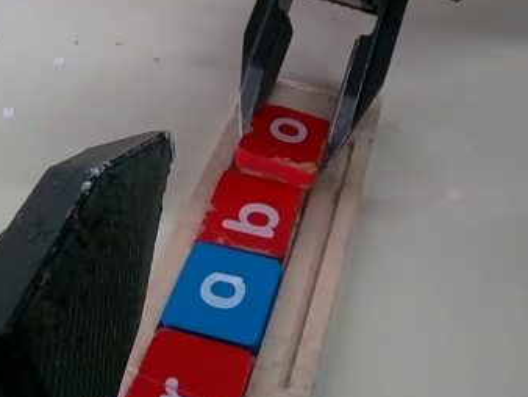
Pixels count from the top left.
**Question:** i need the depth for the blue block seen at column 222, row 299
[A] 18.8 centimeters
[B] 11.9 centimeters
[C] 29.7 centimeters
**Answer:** A

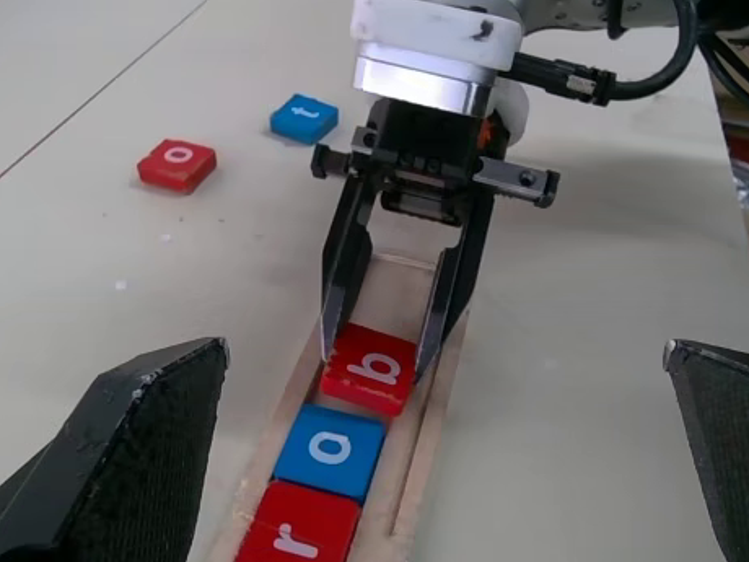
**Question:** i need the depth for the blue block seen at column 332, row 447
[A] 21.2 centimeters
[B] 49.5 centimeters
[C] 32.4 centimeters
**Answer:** A

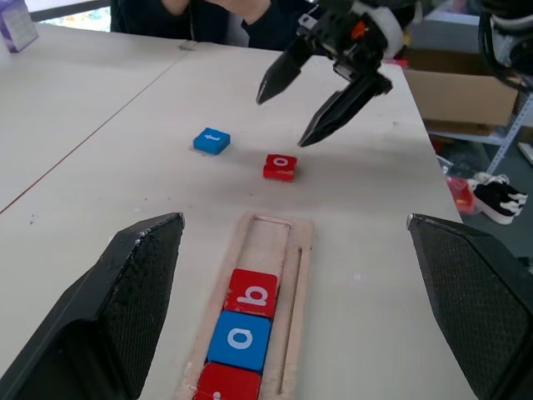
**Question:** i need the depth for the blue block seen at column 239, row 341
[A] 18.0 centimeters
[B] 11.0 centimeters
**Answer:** A

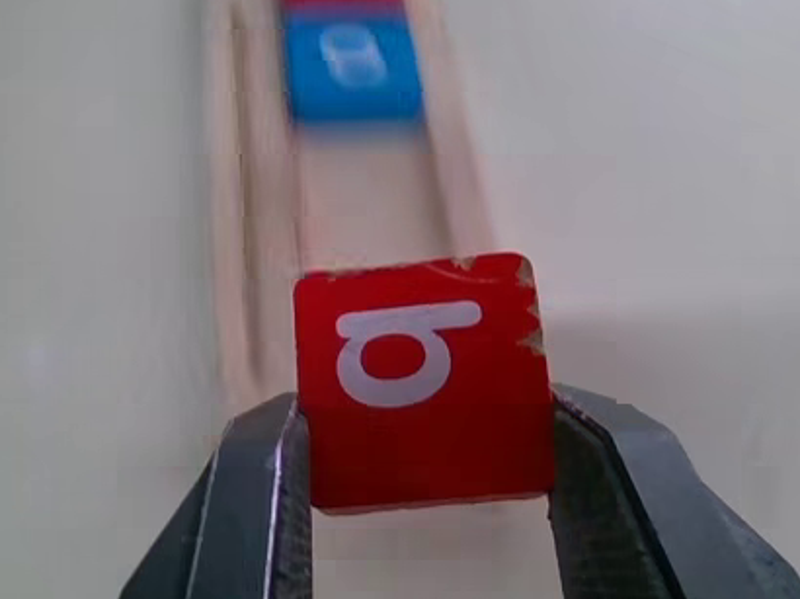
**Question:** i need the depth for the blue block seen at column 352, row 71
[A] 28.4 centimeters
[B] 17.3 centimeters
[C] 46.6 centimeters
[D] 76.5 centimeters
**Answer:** B

